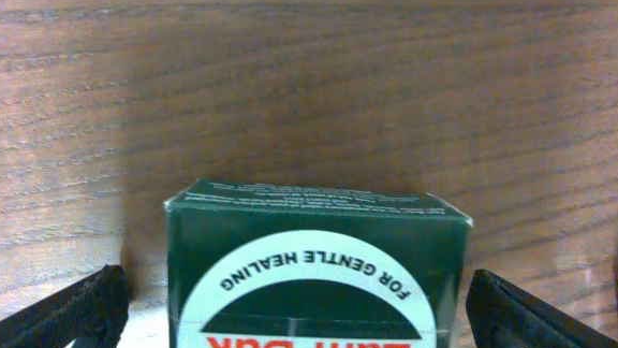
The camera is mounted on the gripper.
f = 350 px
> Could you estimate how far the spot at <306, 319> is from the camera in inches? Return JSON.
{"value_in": 2.8}
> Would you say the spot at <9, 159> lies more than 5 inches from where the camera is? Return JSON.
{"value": false}
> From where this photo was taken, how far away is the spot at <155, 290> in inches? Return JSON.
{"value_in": 3.9}
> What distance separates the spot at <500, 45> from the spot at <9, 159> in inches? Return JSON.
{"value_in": 5.3}
